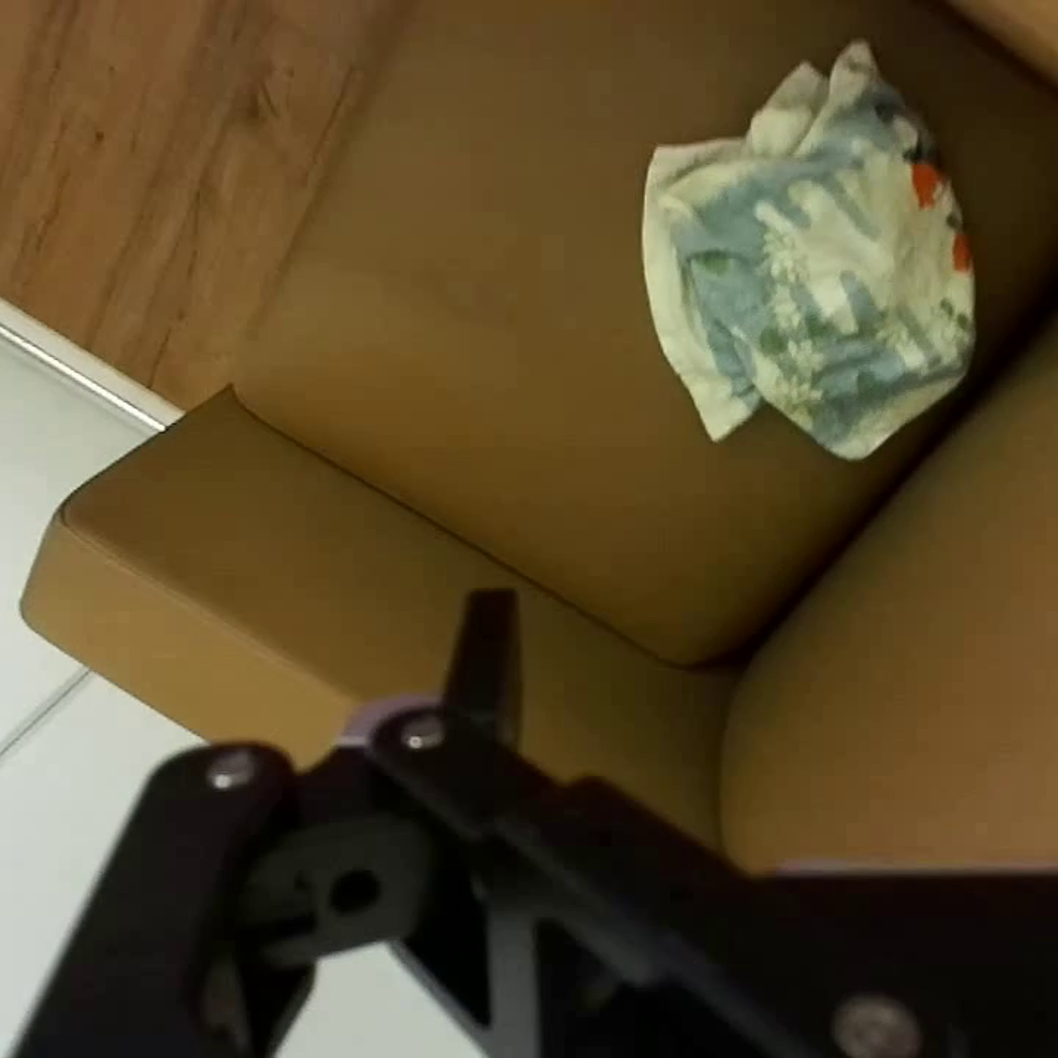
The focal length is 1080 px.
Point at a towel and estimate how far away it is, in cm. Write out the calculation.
Position in the image: (810, 281)
Opposite edges: (739, 138), (897, 430)
Size in pixels = √((897 - 739)² + (430 - 138)²) = 332 px
Physical size ≈ 24.8 cm
Depth = focal length × physical size / size in pixels = 1080 × 24.8 / 332 = 80.7 cm
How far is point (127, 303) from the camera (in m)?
1.342
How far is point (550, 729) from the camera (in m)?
0.807
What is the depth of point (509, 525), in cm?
90.9
